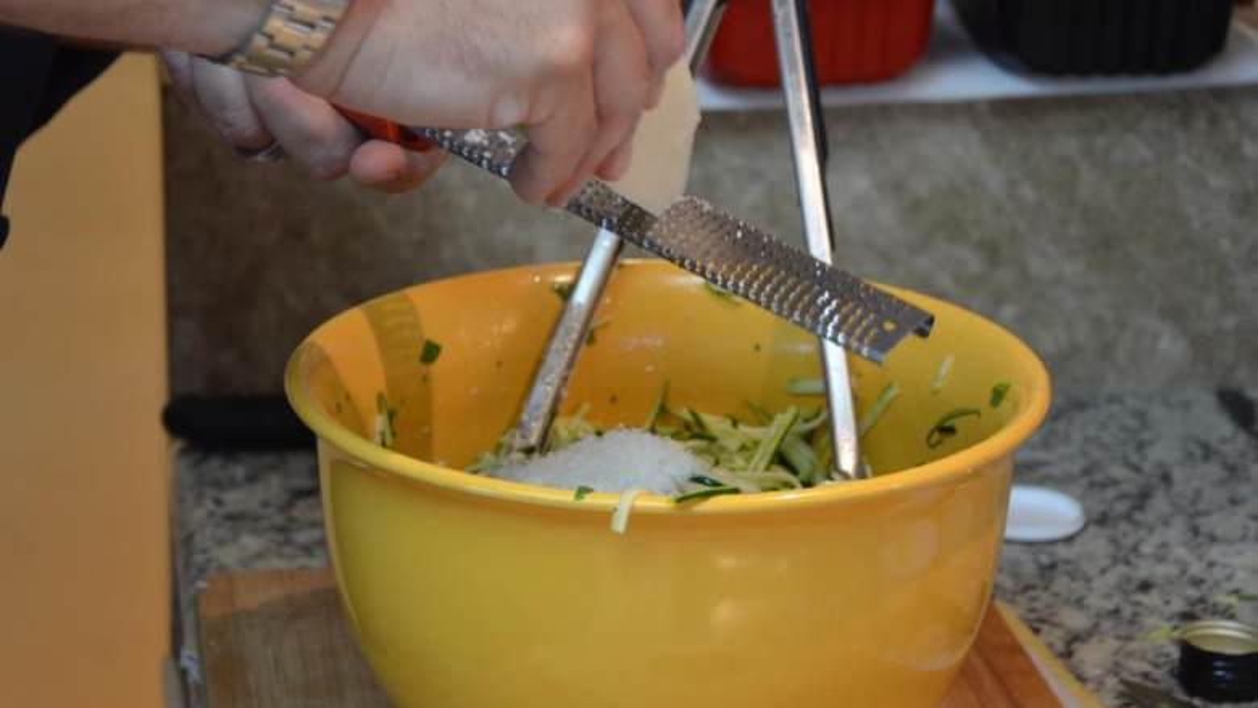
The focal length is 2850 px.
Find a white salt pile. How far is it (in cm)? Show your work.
Pixel: (612, 465)
Endpoints: (489, 473), (705, 463)
Apparent span = sqrt((705 - 489)^2 + (473 - 463)^2) = 216 px
Physical span: about 8.5 cm
Distance = focal length * physical span / apparent span = 2850 * 8.5 / 216 = 112.2 cm
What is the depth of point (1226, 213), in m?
1.584
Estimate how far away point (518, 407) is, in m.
1.258
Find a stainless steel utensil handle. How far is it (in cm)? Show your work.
Pixel: (566, 344)
Endpoints: (523, 450), (612, 233)
Apparent span = sqrt((612 - 523)^2 + (450 - 233)^2) = 235 px
Physical span: about 10.0 cm
Distance = focal length * physical span / apparent span = 2850 * 10.0 / 235 = 121.3 cm
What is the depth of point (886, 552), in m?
1.041
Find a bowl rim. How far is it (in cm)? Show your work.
Pixel: (665, 503)
Endpoints: (297, 413), (1026, 439)
Apparent span = sqrt((1026 - 297)^2 + (439 - 413)^2) = 729 px
Physical span: about 26.5 cm
Distance = focal length * physical span / apparent span = 2850 * 26.5 / 729 = 103.6 cm
